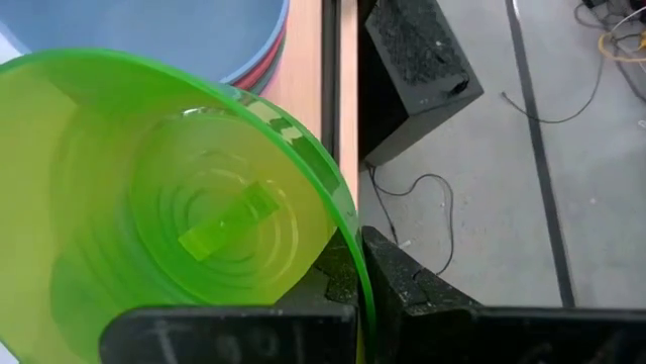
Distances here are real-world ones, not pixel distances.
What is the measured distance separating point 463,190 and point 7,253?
156.3 cm

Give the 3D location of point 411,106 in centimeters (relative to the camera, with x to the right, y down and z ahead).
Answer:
(19.9, -18.0, 76.4)

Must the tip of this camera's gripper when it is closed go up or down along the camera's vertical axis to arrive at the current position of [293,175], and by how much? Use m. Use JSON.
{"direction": "up", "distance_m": 0.022}

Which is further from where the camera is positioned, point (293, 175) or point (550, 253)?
point (550, 253)

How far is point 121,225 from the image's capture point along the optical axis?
0.14m

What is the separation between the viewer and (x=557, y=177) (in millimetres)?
1699

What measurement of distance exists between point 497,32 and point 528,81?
1.098ft

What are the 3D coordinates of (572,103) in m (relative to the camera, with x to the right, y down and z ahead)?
(1.456, -0.473, 1.910)

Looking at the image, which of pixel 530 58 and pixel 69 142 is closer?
pixel 69 142

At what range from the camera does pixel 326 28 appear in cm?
38.9

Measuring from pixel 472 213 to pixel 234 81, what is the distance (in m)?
1.48

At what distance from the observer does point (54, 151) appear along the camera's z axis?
118 mm

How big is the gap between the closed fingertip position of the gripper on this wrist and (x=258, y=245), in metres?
0.05

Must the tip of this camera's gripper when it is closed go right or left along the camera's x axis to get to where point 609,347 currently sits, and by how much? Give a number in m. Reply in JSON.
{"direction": "right", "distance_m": 0.020}

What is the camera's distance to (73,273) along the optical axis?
0.422 ft

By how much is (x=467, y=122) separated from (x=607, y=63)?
1.34m

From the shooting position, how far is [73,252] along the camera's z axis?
0.13 meters

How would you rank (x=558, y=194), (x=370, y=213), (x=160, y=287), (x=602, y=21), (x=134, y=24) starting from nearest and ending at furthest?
(x=160, y=287) < (x=134, y=24) < (x=370, y=213) < (x=558, y=194) < (x=602, y=21)

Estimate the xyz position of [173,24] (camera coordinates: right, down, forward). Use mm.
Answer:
(-101, -105, 213)

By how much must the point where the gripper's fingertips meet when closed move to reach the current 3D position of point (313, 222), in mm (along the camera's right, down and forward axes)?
(-16, -3, 21)

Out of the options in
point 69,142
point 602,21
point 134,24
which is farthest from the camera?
point 602,21

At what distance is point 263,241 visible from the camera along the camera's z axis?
0.461 ft

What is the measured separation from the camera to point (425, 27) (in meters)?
0.82

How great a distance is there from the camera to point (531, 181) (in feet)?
5.35

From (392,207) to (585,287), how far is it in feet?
3.46

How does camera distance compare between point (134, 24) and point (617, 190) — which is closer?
point (134, 24)

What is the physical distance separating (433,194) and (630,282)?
3.830 feet
